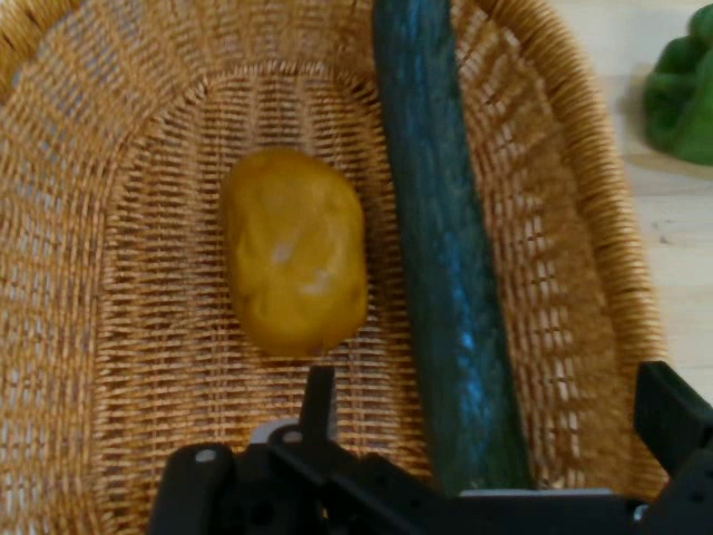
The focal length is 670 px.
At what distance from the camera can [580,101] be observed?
0.924ft

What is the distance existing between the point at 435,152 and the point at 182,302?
0.135m

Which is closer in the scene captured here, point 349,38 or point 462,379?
point 462,379

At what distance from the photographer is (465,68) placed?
1.097 ft

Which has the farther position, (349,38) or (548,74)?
(349,38)

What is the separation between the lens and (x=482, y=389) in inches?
10.20

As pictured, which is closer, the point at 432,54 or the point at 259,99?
the point at 432,54

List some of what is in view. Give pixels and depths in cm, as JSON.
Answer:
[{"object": "basket", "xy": [110, 334], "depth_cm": 30.5}, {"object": "long dark cucumber", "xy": [445, 255], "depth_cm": 27.0}, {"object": "yellow-brown potato", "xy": [295, 251], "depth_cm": 26.7}]

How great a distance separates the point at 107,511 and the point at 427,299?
0.156 meters

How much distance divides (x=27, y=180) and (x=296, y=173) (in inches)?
4.94

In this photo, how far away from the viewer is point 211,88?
0.354 meters

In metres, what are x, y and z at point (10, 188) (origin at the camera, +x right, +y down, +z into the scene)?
(-0.153, -0.034, 0.300)

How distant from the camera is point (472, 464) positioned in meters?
0.253

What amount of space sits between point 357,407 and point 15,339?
14.8 cm

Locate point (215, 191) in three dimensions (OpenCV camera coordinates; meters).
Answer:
(-0.071, -0.038, 0.338)

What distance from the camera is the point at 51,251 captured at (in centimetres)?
30.7

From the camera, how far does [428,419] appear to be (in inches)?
10.62

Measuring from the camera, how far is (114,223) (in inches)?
12.73
